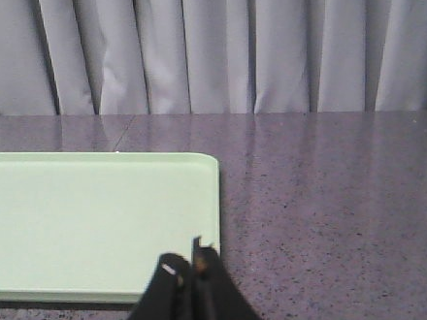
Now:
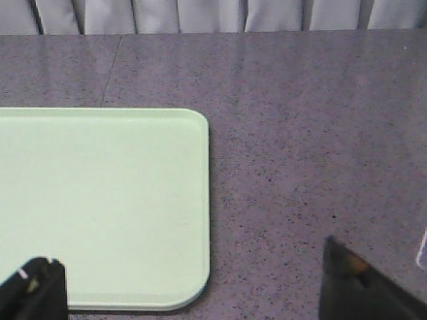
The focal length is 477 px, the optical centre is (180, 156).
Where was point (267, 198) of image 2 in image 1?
[283, 220]
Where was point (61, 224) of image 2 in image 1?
[56, 236]
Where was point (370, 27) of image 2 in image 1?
[377, 109]
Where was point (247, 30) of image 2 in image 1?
[257, 111]
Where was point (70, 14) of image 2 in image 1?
[87, 96]
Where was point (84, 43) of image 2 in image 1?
[98, 122]
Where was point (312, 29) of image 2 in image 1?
[320, 111]
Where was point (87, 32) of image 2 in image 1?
[102, 112]
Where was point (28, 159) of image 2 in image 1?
[29, 190]
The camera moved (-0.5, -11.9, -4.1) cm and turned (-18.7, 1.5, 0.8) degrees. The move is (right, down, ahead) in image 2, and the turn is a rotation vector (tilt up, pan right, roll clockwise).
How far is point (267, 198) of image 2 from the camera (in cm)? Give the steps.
Match in image 1: (283, 220)
Lens distortion: small
Without the rotation = (283, 220) rotated by (18.7, -1.5, -0.8) degrees = (271, 61)
Parallax in y = 61 - 198 = -137 px
Pixels from centre = 61 - 156 = -95 px
Depth = (focal length * move down - pixels from centre * move ahead) / parallax = (477 * (-11.9) - (-95) * (-4.1)) / (-137) = (-5676.3 - 389.5) / (-137) = -6065.8 / (-137) = 44.3 cm
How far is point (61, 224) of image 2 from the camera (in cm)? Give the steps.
Match in image 1: (56, 236)
Lens distortion: small
Without the rotation = (56, 236) rotated by (18.7, -1.5, -0.8) degrees = (43, 81)
Parallax in y = 81 - 224 = -143 px
Pixels from centre = 81 - 156 = -75 px
Depth = (focal length * move down - pixels from centre * move ahead) / parallax = (477 * (-11.9) - (-75) * (-4.1)) / (-143) = (-5676.3 - 307.5) / (-143) = -5983.8 / (-143) = 41.8 cm
